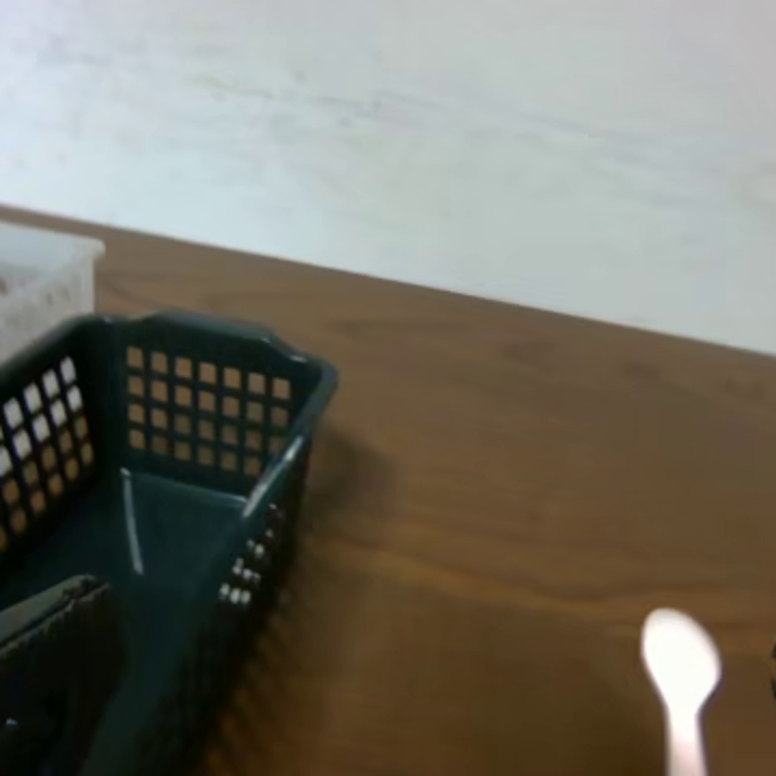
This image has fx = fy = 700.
To drag the green container located at x=108, y=466 across to the white plastic spoon located at x=677, y=645, does it go up or down in the image?
down
To widen the gripper's gap from the green container located at x=108, y=466, is a move to the left or to the right needed?
right
right or left: where does the green container located at x=108, y=466 have to go to get to the white plastic spoon located at x=677, y=645?
right
fingertips short of the green container located at x=108, y=466 after moving the gripper 47 centimetres forward?
no
